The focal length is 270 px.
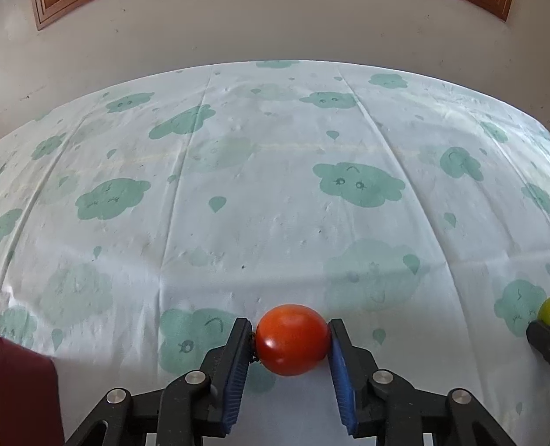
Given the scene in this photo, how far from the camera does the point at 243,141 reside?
21.3 centimetres

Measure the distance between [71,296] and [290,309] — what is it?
0.140 meters

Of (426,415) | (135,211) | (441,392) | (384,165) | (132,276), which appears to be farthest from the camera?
(384,165)

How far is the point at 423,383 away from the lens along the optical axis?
0.333 feet

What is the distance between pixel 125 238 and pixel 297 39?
2.474 feet

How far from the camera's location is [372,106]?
0.262 meters

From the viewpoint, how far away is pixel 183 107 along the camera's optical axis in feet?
0.847

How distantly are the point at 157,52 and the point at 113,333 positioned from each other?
0.850m

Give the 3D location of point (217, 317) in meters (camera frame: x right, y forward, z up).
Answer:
(-0.029, 0.126, -0.046)

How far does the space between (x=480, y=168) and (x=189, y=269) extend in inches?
10.65

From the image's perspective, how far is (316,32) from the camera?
63.3cm

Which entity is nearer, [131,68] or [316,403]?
[316,403]

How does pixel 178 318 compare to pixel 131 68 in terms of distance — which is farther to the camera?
pixel 131 68

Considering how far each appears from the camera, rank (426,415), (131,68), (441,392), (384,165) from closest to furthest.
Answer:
(426,415)
(441,392)
(384,165)
(131,68)

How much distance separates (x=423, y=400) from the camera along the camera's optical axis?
2.35 inches

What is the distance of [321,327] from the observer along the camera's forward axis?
4.00 inches

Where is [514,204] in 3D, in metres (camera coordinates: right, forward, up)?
(0.224, 0.181, 0.027)

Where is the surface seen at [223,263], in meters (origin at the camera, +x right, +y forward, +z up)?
(-0.028, 0.145, -0.022)

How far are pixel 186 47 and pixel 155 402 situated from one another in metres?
0.870

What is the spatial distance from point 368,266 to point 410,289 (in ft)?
0.093

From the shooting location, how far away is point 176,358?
0.369 ft

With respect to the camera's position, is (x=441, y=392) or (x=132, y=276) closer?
(x=441, y=392)

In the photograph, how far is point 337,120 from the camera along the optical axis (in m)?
0.238
